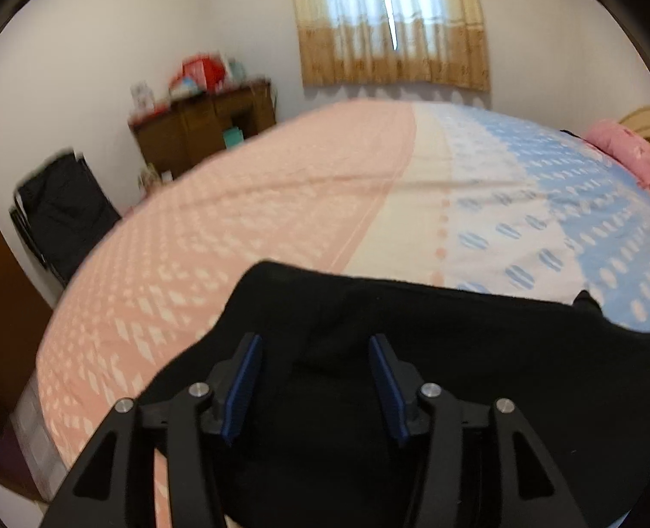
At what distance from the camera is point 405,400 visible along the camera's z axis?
0.223 ft

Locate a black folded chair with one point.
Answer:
(62, 213)

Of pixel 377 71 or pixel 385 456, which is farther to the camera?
pixel 377 71

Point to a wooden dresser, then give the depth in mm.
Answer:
[204, 127], 1434 mm

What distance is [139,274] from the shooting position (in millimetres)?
196

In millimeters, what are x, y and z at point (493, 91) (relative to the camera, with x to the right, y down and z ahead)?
(1386, -1405, 1460)

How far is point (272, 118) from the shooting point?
212.6cm

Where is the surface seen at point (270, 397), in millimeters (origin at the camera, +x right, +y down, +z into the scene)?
(-22, 55, 97)

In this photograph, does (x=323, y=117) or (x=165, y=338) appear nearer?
(x=165, y=338)

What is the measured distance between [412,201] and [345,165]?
0.419ft

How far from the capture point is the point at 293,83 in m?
1.974

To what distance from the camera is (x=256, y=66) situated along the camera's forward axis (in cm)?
191.2

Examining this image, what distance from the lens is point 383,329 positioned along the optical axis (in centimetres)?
12.0

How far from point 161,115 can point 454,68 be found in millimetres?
2134

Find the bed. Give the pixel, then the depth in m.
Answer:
(277, 195), 0.285 m

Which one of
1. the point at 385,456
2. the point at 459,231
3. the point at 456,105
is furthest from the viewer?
the point at 456,105

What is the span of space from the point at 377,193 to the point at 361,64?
2.078 m

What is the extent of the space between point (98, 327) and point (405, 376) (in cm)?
22.5

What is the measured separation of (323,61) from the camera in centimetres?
172.5

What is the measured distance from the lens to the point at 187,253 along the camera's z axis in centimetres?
21.1
